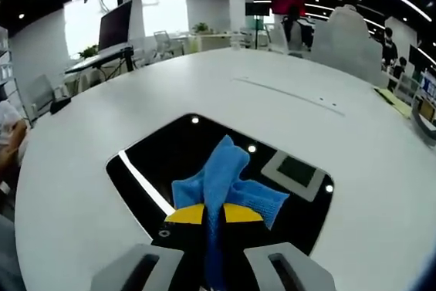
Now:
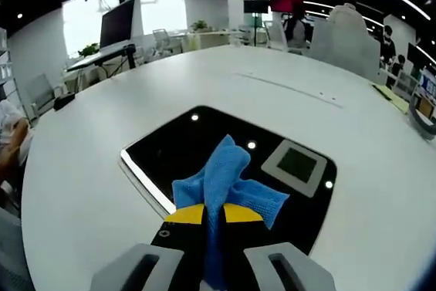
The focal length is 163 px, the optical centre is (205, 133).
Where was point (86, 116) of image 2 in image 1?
[82, 121]
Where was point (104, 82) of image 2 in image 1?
[101, 86]
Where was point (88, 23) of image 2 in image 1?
[88, 24]
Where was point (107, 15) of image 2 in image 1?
[105, 17]
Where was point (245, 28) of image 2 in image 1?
[247, 31]
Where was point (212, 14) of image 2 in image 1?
[214, 16]
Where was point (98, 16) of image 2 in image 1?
[98, 17]
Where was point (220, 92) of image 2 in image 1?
[216, 97]
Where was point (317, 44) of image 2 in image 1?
[318, 46]
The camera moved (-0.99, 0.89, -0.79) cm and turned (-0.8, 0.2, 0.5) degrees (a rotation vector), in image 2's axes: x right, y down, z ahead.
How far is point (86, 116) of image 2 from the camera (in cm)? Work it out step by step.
In image 1: (82, 121)
Lens distortion: too large to triangulate
Estimated depth: about 30.0 cm
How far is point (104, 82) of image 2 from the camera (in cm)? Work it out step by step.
In image 1: (101, 86)
Lens distortion: too large to triangulate
Estimated depth: about 52.2 cm
